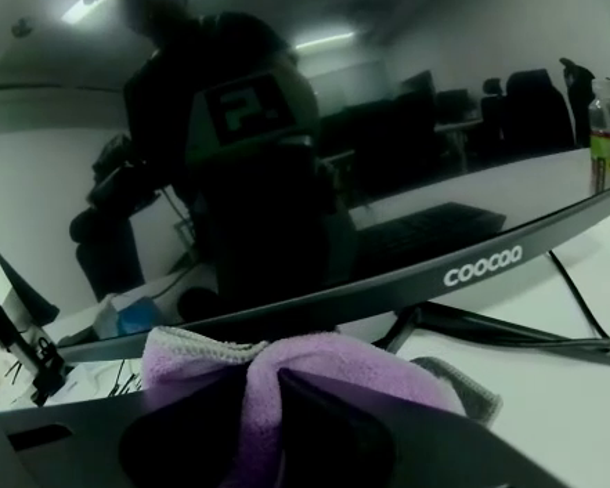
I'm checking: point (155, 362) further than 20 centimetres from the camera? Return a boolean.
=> False
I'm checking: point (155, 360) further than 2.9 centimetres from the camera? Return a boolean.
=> True
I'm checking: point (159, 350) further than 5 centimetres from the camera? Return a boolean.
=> True
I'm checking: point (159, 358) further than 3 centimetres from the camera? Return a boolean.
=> True
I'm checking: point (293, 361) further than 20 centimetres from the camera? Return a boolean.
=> False
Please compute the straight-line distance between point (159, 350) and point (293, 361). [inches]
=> 2.6 inches.
